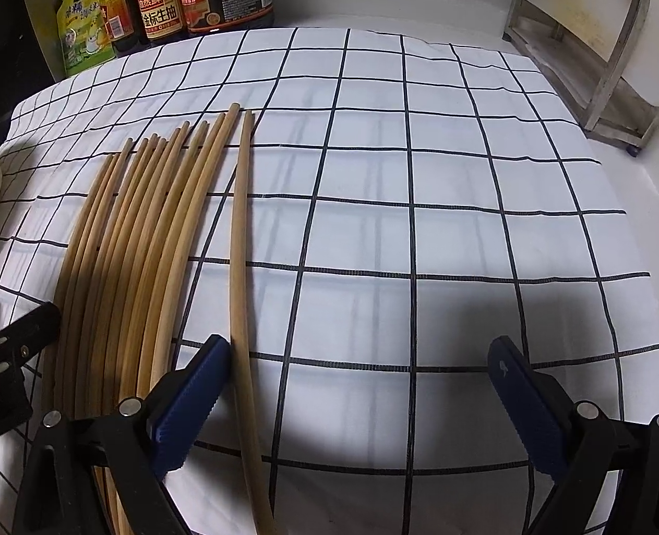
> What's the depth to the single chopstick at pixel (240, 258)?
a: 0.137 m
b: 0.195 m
a
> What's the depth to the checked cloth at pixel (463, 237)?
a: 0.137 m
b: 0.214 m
a
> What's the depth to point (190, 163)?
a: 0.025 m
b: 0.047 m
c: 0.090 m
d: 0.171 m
d
